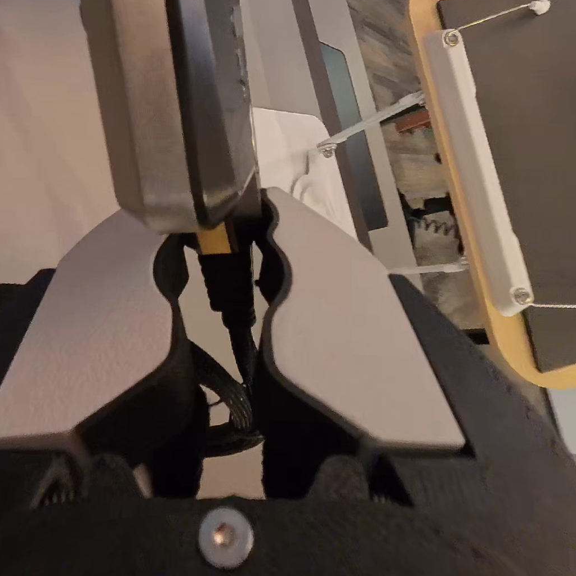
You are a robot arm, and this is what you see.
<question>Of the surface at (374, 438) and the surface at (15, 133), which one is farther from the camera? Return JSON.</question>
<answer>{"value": "surface at (15, 133)"}</answer>
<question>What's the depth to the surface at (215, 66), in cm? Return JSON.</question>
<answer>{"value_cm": 6.1}</answer>
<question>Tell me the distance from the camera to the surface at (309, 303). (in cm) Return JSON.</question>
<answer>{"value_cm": 8.8}</answer>
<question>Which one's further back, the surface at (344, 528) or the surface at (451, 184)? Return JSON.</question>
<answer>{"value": "surface at (451, 184)"}</answer>
